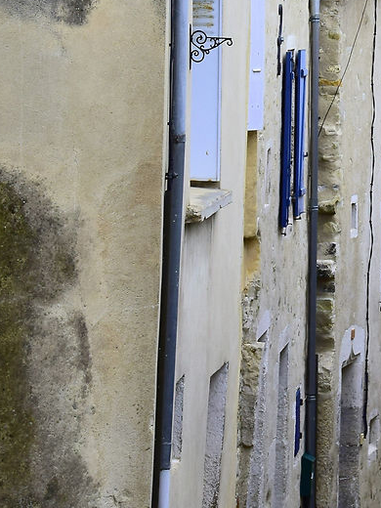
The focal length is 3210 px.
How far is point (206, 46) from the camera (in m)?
18.749
